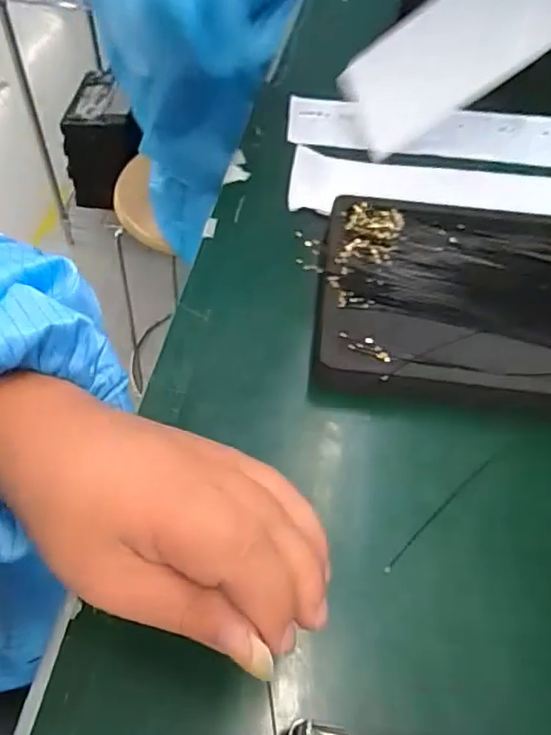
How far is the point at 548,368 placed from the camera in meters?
0.354

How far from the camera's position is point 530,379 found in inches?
13.43

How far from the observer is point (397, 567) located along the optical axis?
0.284 metres

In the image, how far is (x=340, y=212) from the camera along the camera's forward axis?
1.402 ft

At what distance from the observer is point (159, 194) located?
0.873m

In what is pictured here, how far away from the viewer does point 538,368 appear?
35.4 cm

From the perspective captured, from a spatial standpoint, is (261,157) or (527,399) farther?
(261,157)

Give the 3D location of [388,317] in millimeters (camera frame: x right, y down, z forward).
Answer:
(67, -26, 378)

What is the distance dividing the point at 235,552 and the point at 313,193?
0.353 m

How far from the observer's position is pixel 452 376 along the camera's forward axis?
340 millimetres

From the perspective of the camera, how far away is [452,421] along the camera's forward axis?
32.9 centimetres

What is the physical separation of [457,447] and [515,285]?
0.419 feet

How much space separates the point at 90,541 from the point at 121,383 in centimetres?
8.2

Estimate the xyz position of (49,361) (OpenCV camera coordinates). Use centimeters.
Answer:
(-8.4, 0.0, 20.4)

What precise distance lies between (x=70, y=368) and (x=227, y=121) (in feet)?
1.919

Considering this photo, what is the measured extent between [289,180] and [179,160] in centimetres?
38.6

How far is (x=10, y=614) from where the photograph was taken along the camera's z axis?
28.0cm

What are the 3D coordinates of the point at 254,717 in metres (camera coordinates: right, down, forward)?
(-0.010, 0.158, 0.231)
